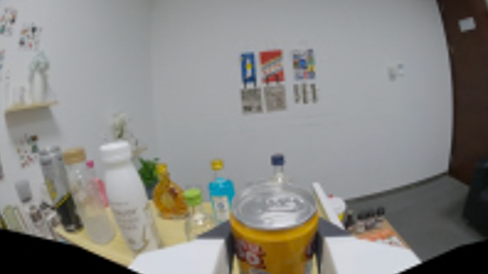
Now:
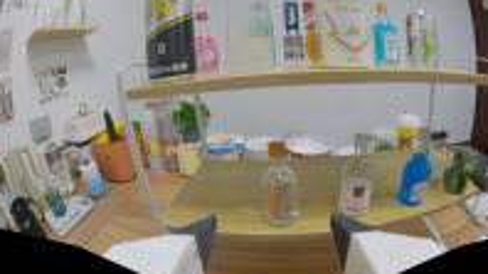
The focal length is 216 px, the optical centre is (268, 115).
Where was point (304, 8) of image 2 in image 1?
[261, 59]
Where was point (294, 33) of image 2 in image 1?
[252, 86]
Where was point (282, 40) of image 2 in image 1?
[240, 94]
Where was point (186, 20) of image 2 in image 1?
[67, 201]
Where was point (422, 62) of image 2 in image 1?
hidden
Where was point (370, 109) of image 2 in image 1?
[335, 156]
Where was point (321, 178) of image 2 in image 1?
out of view
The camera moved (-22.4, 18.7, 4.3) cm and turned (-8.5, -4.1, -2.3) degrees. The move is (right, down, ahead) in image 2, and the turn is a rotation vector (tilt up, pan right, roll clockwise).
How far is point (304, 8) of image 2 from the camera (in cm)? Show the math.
Same point in image 1: (261, 59)
Lens distortion: too large to triangulate
Depth ≈ 180.1 cm
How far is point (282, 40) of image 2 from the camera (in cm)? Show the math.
Same point in image 1: (240, 94)
Lens distortion: small
With the camera's turn undone = (240, 94) rotated by (8.5, 4.1, 2.3) degrees = (257, 60)
Shift in x = 257 - 282 = -25 px
Pixels from centre = 257 - 268 = -11 px
Depth = (focal length · move right - pixels from centre · move ahead) / shift = (216 · (-22.4) - (-11) · 4.3) / (-25) = (-4838.4 - (-47.3)) / (-25) = -4791.1 / (-25) = 191.6 cm
